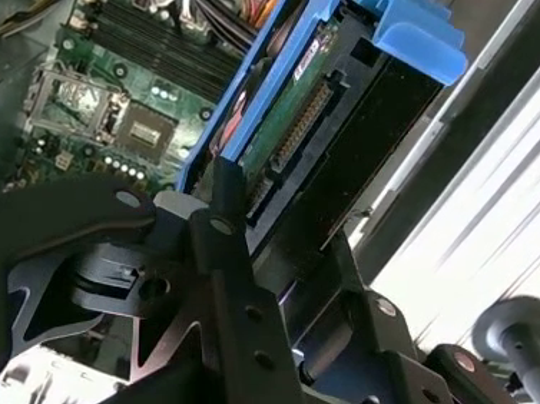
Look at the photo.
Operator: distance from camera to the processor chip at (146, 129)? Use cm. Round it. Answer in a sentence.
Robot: Measured from the camera, the processor chip at (146, 129) is 46 centimetres away.
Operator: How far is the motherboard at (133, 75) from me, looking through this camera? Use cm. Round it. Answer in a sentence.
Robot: In this image, the depth of the motherboard at (133, 75) is roughly 44 centimetres.
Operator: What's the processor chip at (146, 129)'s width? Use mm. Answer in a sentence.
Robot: Edge to edge, the processor chip at (146, 129) spans 40 millimetres.
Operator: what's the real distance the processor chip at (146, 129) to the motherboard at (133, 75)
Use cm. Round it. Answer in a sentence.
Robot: The segment joining the processor chip at (146, 129) and the motherboard at (133, 75) has a length of 4 centimetres.
